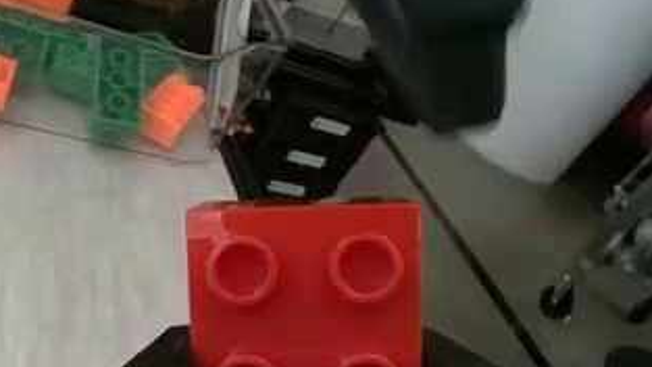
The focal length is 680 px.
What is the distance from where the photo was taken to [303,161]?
27.75 inches

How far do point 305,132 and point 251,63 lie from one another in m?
0.169

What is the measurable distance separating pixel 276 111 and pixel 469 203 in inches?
80.32

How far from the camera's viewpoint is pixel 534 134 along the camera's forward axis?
9.263 ft

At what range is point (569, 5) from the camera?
2555 millimetres

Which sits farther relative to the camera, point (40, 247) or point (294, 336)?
point (40, 247)

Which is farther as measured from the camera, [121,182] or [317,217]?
[121,182]

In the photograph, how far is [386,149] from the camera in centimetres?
264.7

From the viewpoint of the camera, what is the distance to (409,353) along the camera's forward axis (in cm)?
9.2

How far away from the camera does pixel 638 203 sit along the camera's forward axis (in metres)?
2.251

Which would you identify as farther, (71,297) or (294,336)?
(71,297)

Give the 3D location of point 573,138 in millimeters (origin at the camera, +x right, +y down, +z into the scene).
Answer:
(967, -171, 2860)

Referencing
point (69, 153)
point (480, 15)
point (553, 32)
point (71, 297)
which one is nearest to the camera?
point (480, 15)

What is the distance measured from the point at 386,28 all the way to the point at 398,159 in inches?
100.46

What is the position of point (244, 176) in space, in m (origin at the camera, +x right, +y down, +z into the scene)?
(-0.060, -0.005, 0.494)

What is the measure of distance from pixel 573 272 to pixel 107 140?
224.3 cm

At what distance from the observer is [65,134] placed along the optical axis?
418mm

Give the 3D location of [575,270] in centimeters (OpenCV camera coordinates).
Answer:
(84.1, 30.0, 242.6)

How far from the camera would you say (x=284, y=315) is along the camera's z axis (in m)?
0.097

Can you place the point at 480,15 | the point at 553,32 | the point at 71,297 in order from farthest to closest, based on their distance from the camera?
1. the point at 553,32
2. the point at 71,297
3. the point at 480,15

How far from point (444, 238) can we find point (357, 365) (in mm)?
2259

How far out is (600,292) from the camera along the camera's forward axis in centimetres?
255.9

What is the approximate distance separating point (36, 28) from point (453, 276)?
1.899 m
